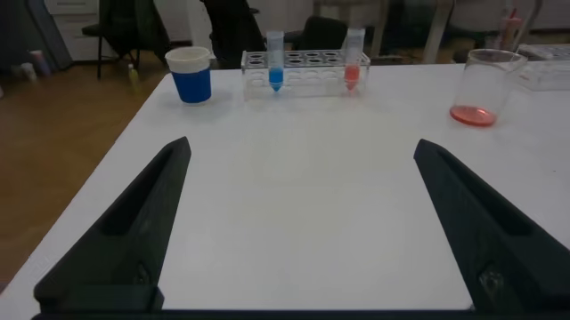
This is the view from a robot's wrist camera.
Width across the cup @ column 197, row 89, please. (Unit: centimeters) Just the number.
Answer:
6.3
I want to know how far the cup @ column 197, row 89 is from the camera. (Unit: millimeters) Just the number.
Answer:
519
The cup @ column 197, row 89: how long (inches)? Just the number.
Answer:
4.1
